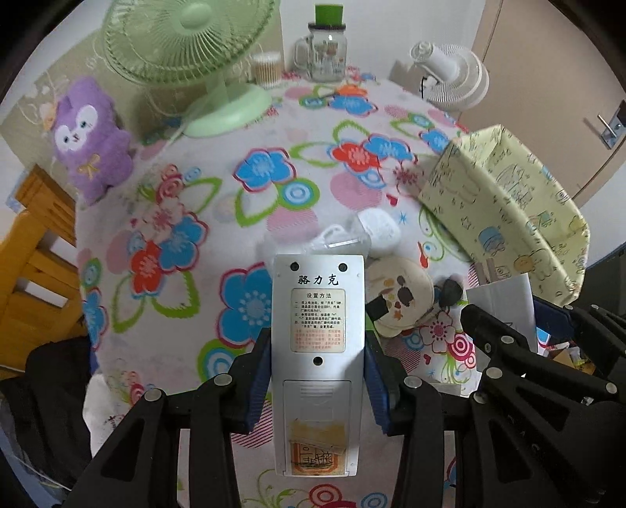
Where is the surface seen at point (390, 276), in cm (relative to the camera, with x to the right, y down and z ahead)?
(7.2, 0.4, 22.2)

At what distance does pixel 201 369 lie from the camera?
0.646ft

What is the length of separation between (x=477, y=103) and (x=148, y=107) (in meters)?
0.899

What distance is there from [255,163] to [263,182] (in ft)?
0.134

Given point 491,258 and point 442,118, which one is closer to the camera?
point 491,258

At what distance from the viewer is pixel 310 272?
112 mm

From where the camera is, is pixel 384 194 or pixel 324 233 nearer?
pixel 324 233

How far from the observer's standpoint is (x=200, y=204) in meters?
0.266

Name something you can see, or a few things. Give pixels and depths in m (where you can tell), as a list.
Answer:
- clear plastic box [333, 242]
- white fan [454, 74]
- black-headed key [452, 291]: 0.216 m
- green desk fan [196, 51]
- purple plush toy [88, 137]
- round cream case [399, 297]: 0.214 m

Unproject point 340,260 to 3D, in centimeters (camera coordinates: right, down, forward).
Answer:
(1.2, -0.6, 11.3)

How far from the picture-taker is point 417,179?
281 millimetres

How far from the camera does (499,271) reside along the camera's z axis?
19.7cm

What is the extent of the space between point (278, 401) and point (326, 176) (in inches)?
10.03

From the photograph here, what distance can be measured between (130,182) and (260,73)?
0.322 m

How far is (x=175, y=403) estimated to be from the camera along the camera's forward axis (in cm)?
6.4

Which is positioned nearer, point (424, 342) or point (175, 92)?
point (424, 342)

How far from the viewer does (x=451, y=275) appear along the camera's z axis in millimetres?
232

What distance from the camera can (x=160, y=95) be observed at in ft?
0.966
